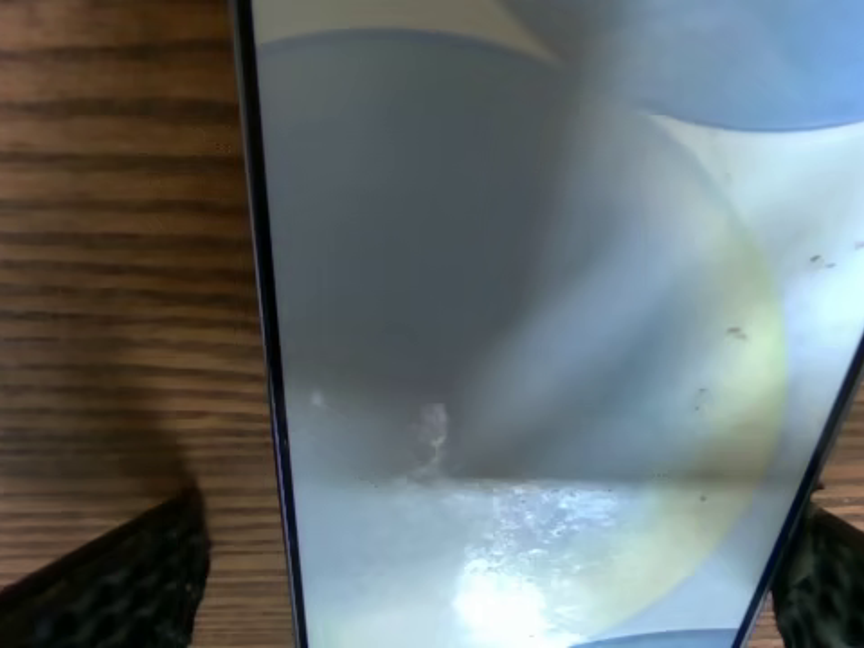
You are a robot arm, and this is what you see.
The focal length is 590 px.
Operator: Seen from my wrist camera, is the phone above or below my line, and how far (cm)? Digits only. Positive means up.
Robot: +5.7
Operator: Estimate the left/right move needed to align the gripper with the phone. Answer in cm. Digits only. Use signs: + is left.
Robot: -1.5
